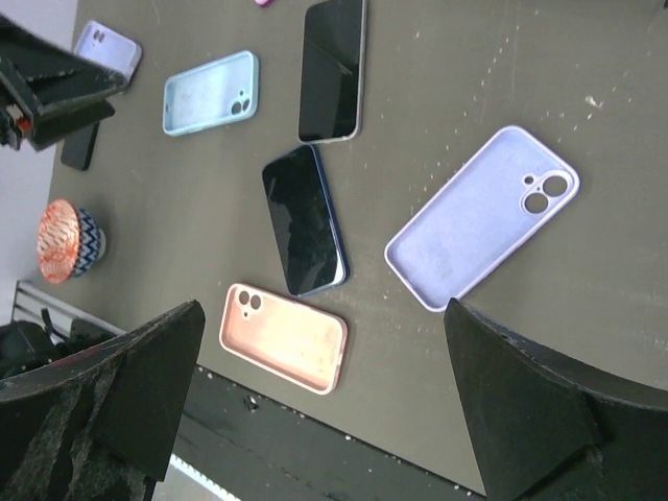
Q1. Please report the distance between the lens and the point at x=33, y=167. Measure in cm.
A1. approx. 69.6 centimetres

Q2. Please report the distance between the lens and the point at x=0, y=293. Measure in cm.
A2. approx. 71.6 centimetres

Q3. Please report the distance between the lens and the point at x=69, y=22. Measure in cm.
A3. approx. 69.5 centimetres

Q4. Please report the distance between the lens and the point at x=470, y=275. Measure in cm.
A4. approx. 33.2 centimetres

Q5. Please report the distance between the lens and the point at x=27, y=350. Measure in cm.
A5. approx. 45.8 centimetres

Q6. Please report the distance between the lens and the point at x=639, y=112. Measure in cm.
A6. approx. 28.1 centimetres

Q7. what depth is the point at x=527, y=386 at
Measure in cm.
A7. approx. 8.8 centimetres

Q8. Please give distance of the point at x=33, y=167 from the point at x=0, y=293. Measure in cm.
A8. approx. 23.2 centimetres

